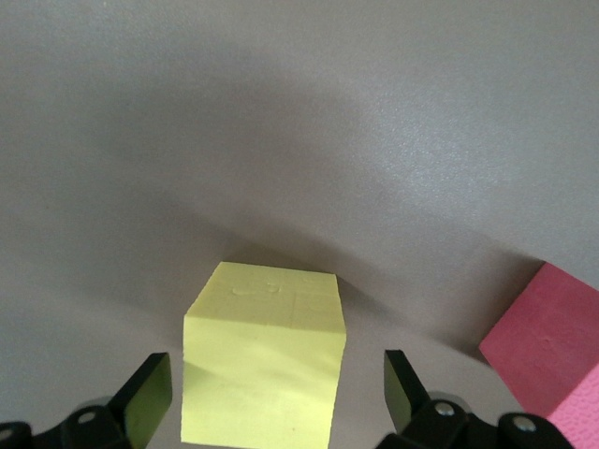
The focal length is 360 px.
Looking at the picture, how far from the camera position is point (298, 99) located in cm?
17.1

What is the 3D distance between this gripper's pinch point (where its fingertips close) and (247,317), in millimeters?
34

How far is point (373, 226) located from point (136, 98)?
0.13 meters

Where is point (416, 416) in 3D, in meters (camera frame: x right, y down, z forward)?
(0.033, 0.054, 0.102)

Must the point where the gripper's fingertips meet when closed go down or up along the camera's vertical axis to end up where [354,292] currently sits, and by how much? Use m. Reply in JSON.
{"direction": "up", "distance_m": 0.024}

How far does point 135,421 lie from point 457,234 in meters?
0.16

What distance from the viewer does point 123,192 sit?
0.18 metres

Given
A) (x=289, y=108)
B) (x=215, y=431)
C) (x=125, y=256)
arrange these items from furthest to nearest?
1. (x=125, y=256)
2. (x=289, y=108)
3. (x=215, y=431)

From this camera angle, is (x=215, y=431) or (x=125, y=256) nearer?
(x=215, y=431)

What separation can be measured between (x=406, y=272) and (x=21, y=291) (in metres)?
0.21

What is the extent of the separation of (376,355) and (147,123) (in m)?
0.17

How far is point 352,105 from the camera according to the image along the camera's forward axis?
171 millimetres

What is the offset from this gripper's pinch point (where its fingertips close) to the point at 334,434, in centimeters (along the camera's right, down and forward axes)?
(3.1, 6.8, 5.6)

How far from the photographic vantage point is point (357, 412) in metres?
0.22

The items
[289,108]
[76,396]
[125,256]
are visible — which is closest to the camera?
[289,108]

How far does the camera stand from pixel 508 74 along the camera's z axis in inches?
6.53

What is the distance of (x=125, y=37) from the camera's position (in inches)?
6.53

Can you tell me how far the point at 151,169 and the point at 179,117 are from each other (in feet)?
0.10

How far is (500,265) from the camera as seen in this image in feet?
0.62

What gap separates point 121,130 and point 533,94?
0.20 meters

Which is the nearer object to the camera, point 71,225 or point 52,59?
point 52,59

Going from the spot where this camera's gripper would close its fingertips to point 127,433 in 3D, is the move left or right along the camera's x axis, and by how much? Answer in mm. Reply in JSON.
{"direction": "left", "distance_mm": 43}

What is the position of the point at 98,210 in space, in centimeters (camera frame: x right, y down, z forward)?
(-10.6, -0.8, 18.7)

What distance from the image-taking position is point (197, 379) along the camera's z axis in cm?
14.3

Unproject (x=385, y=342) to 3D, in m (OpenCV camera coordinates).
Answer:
(0.047, 0.066, 0.203)

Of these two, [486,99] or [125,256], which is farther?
[125,256]

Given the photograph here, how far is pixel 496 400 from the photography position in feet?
0.69
